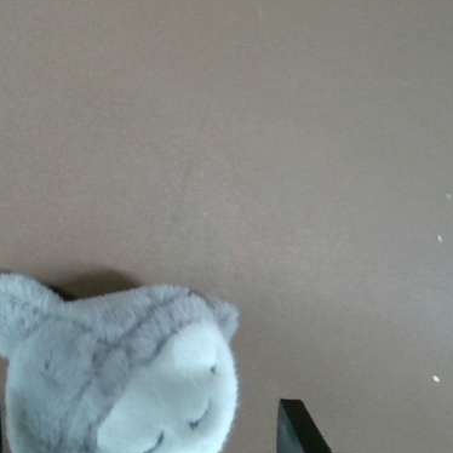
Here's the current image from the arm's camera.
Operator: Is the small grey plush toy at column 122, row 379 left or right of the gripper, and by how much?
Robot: left 5 millimetres
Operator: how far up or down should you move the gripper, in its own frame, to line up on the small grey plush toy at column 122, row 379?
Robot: up 20 millimetres
